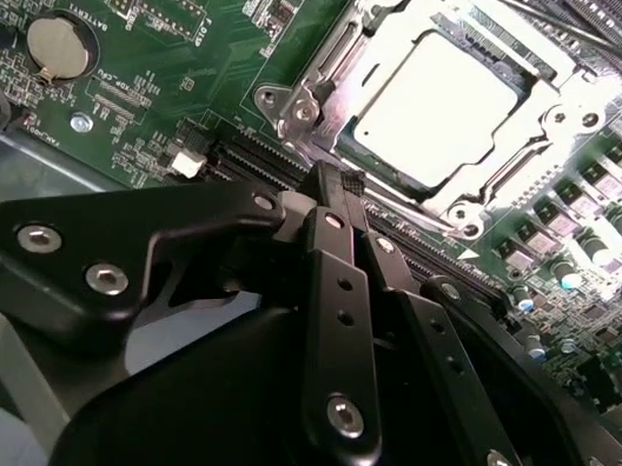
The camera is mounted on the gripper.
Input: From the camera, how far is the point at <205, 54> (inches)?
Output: 6
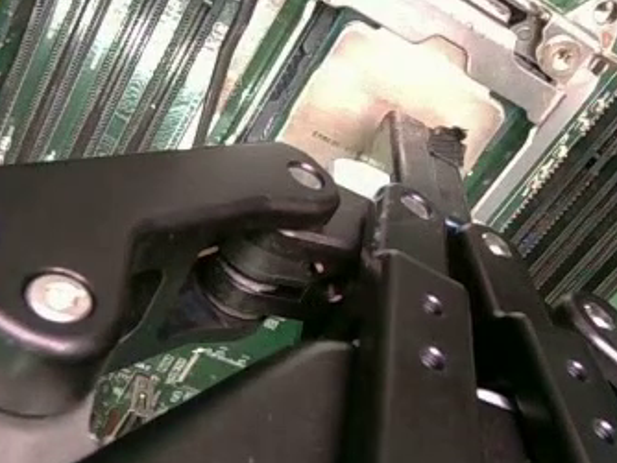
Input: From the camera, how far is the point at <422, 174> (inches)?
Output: 5
